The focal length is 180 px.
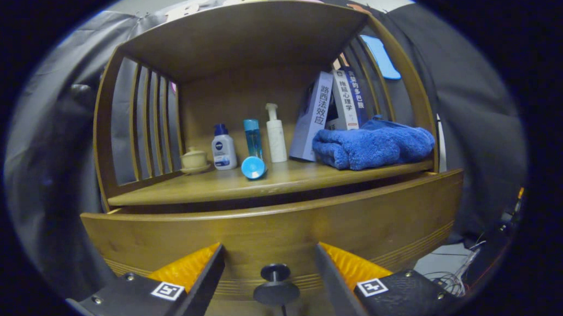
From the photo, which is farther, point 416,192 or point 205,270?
point 416,192

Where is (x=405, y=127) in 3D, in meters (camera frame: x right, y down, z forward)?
(0.206, -0.065, 0.241)

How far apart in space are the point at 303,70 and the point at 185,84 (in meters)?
0.411

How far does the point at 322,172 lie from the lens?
239 millimetres

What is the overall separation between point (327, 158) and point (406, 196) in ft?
0.507

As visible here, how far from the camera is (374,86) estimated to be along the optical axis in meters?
0.342

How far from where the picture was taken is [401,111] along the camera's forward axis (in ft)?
2.043

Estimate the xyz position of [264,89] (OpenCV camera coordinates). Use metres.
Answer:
(-0.050, -0.257, 0.543)

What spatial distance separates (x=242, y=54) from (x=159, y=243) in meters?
0.537

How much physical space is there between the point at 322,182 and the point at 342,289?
0.139 meters

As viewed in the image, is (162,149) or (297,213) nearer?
(297,213)

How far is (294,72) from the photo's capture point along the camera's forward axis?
1.789 feet

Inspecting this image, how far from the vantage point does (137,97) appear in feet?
0.937

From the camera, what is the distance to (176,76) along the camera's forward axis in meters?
0.449

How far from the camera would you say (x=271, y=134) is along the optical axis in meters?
0.486

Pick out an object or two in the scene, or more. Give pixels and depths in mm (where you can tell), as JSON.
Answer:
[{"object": "drawer knob", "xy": [275, 288], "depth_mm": 99}, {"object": "folded blue towel", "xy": [373, 146], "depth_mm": 204}, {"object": "countertop", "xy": [222, 184]}]

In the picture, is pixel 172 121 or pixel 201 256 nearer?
pixel 201 256

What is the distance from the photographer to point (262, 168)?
229mm
